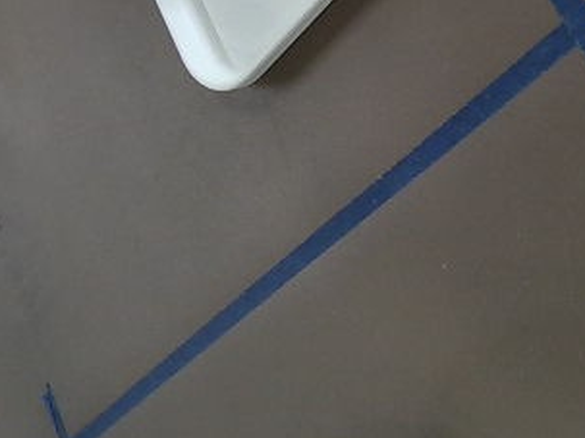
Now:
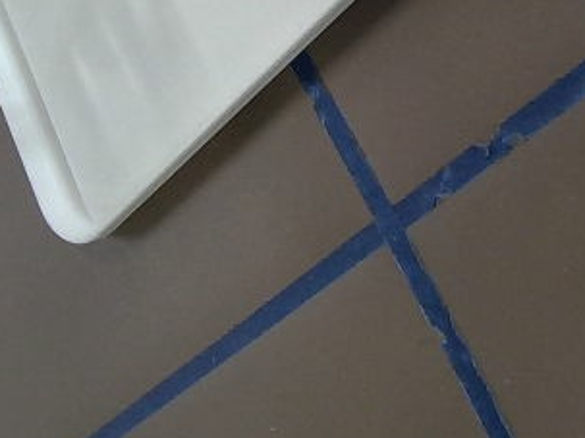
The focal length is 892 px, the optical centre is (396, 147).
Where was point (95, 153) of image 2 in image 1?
out of view
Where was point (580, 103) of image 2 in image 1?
out of view
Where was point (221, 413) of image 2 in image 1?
[383, 257]
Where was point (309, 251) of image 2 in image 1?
[486, 67]
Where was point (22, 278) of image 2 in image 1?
[158, 145]
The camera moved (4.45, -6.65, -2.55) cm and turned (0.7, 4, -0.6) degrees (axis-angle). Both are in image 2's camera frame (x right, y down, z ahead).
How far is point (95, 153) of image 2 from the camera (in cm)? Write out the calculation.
In image 1: out of view, so can't triangulate
Depth ~ 42.7 cm
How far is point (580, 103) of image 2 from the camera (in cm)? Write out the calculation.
In image 1: out of view, so can't triangulate
Depth ~ 28.7 cm
